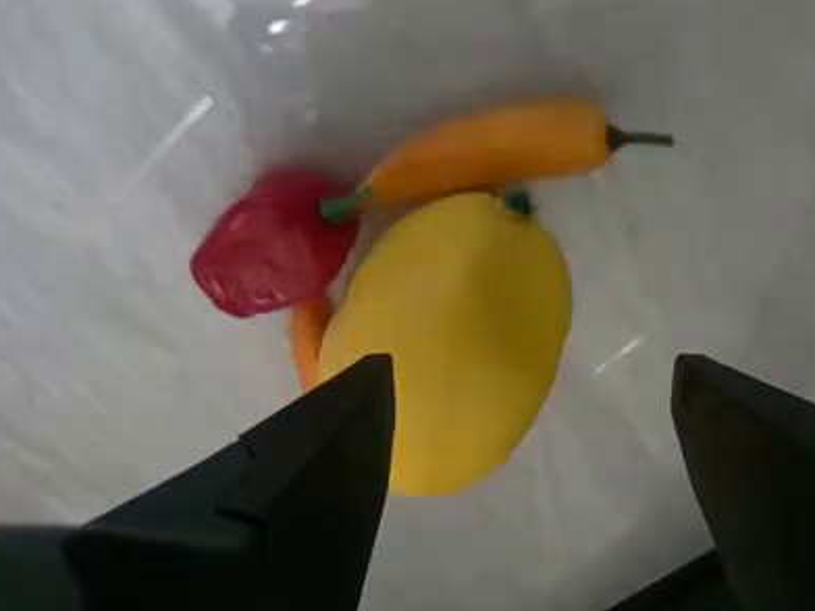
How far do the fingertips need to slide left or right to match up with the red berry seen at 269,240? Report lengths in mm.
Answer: 53 mm left.
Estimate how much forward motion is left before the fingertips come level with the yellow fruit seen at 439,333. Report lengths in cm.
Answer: 1.9 cm.
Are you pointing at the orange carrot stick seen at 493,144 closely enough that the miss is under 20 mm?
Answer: No.
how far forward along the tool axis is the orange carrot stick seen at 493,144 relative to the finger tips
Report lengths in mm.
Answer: 46 mm.
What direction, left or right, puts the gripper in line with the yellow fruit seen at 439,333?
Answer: Left.
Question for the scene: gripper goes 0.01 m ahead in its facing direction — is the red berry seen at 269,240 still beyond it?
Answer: Yes.
